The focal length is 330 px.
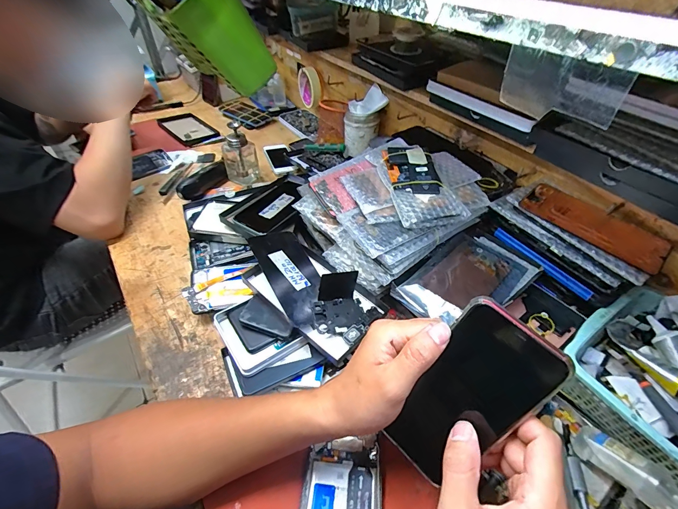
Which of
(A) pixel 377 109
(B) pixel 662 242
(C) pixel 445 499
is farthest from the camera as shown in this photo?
(A) pixel 377 109

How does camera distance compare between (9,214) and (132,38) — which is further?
(132,38)

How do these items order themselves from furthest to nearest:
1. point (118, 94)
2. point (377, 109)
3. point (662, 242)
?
point (118, 94) → point (377, 109) → point (662, 242)

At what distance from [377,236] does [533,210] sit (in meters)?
0.20

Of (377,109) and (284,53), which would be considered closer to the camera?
(377,109)

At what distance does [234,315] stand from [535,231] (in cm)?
40.9

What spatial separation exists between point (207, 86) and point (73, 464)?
985mm

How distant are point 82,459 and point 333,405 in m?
0.22

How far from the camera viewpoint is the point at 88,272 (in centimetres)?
65.1

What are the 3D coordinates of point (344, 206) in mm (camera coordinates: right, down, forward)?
(8, -65, 441)

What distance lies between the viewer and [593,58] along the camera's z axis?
0.17 metres

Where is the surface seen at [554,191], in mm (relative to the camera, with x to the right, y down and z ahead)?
(290, -84, 440)

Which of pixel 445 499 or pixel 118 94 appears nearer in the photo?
pixel 445 499

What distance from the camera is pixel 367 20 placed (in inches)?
26.09

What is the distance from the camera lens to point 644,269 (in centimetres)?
35.7

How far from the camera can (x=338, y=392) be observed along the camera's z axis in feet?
0.87

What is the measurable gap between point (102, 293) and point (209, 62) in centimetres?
54.7

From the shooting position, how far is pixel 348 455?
338 millimetres

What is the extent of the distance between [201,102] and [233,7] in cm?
78.0

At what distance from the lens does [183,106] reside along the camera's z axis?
3.119 ft

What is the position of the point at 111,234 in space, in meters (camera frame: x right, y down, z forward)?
(-0.381, -0.033, 0.549)

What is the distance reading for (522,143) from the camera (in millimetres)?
404

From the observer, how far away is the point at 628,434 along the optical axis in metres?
0.33
